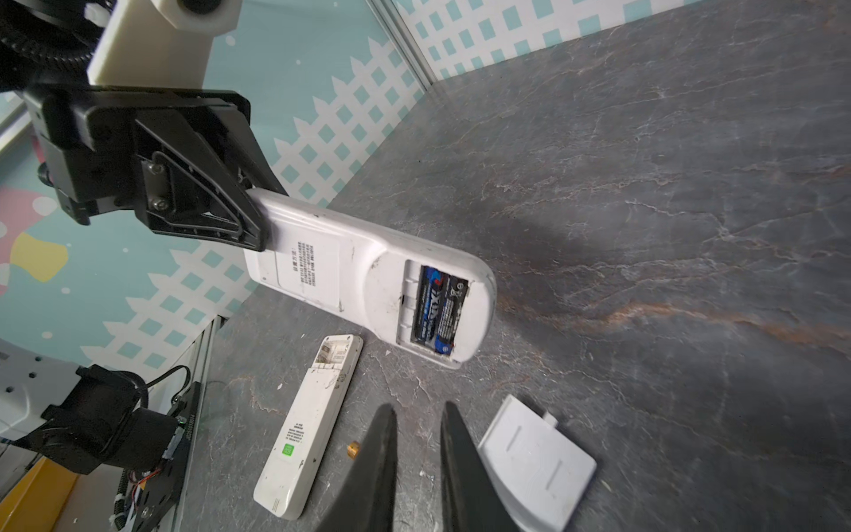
[request] What move in the plane perpendicular to the gripper's axis makes the tool tip face the white remote control at x=288, y=475 head-on? [cm] No need to be exact. Count left and down as positive.
[reply] +10, +16
[request] Question for the scene: gripper goes 10 cm ahead in its facing direction — is the white remote control at x=288, y=475 still beyond it?
[reply] No.
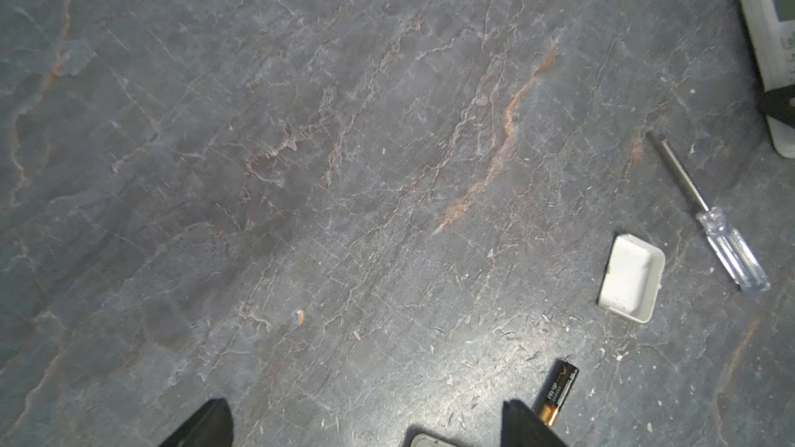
[request] Question for the scene: gripper goes 40 cm ahead in its facing direction — is the screwdriver at x=726, y=240 still beyond it?
[reply] No.
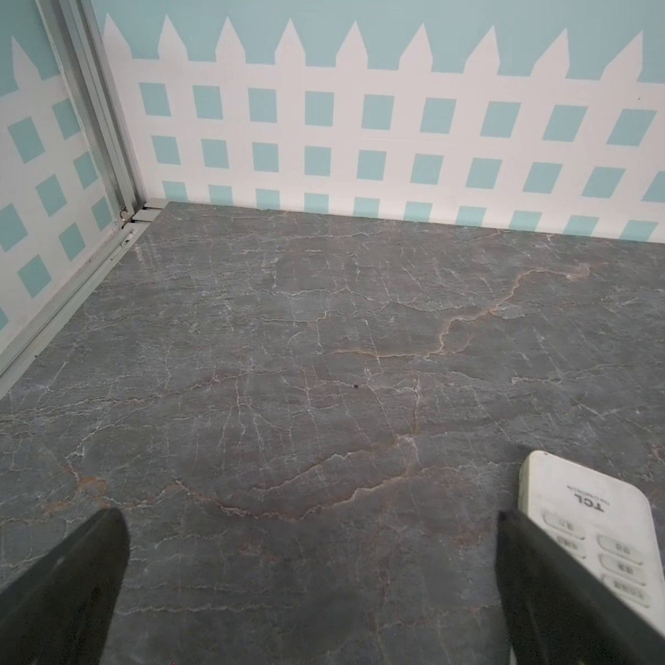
[request] Question for the scene: gripper goes 10 cm ahead in its facing direction — is the white remote control at x=593, y=511 still beyond it?
[reply] No.
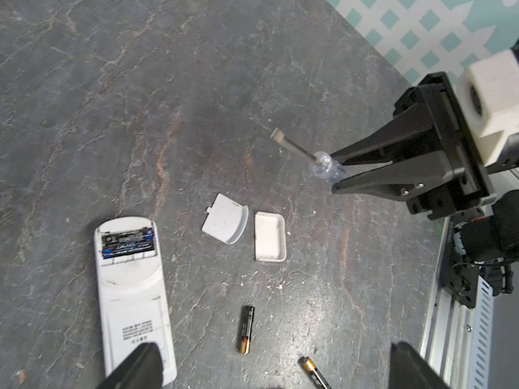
[request] Question for the scene: gripper goes 9 cm ahead in its facing direction — is the white remote at x=134, y=312 still beyond it?
[reply] Yes.
